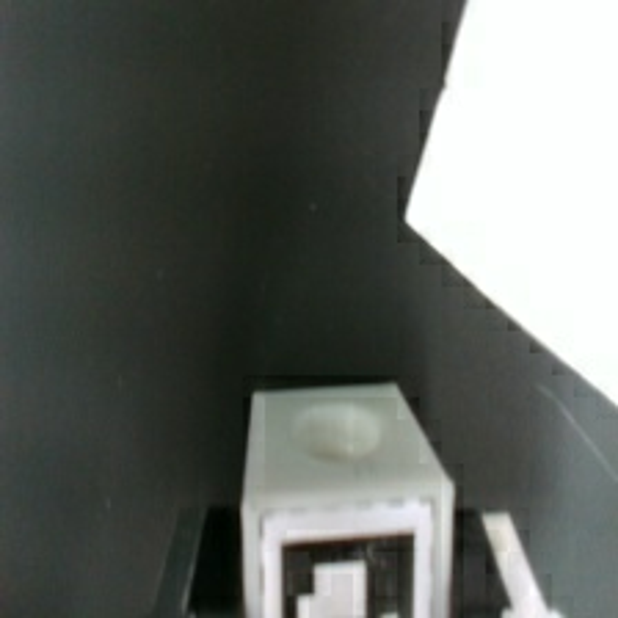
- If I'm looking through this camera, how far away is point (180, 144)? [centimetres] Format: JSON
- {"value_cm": 9}
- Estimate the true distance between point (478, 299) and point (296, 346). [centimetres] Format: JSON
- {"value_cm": 4}
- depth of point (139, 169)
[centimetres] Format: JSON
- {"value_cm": 9}
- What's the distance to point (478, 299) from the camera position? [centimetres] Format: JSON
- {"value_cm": 9}
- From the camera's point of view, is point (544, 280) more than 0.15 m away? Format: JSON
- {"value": false}
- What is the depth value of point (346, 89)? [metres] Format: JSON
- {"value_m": 0.09}
